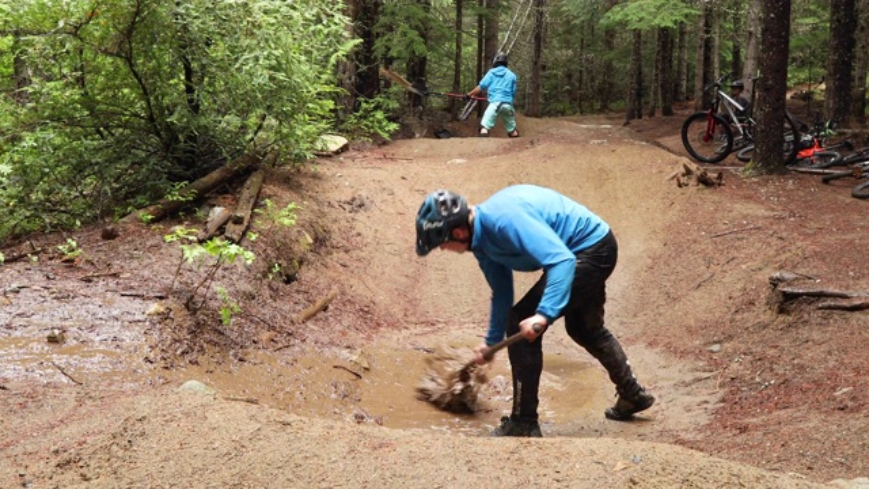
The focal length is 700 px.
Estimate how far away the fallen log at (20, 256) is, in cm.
662.9
